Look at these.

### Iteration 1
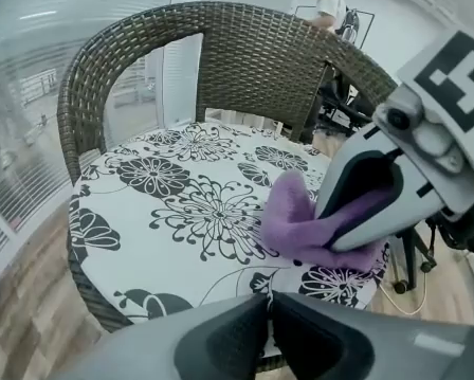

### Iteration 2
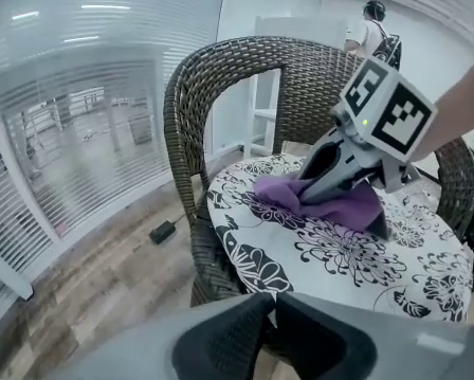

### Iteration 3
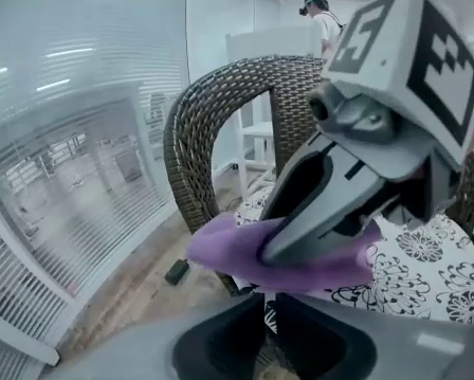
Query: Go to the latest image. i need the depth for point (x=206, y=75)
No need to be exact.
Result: Around 25 cm.
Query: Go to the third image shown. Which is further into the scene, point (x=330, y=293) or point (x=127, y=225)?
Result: I'd go with point (x=127, y=225).
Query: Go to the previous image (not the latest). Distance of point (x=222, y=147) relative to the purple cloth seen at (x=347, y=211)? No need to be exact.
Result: 125 cm
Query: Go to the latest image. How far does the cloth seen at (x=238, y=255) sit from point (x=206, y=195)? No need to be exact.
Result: Best guess: 10 cm.
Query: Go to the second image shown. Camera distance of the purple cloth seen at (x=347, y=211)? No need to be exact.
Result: Looks like 17 cm.
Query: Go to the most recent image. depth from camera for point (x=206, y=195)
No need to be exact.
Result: I'd say 20 cm.
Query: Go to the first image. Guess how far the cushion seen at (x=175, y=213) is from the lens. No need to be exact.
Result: About 15 cm from the camera.
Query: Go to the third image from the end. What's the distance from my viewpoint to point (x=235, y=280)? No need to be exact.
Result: The camera is 10 cm from point (x=235, y=280).
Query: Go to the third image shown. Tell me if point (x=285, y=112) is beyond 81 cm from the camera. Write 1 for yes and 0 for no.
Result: 0
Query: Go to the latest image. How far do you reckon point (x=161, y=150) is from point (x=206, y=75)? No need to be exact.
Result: 78 cm or so.
